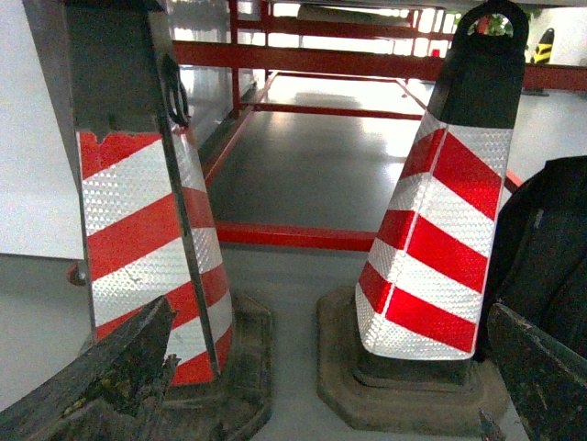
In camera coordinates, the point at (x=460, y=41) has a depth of 50 centimetres.
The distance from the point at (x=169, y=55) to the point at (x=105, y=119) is 11 centimetres.
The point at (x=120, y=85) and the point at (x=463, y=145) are 45 centimetres apart.
